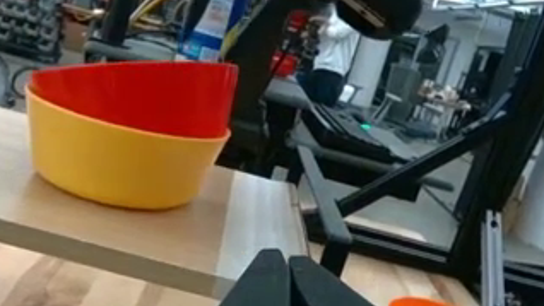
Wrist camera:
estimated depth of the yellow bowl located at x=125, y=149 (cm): 27.2
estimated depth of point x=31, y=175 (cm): 29.5
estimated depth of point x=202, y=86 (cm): 31.4
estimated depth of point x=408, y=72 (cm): 394.1
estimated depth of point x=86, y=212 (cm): 26.8
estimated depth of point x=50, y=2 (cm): 382.2
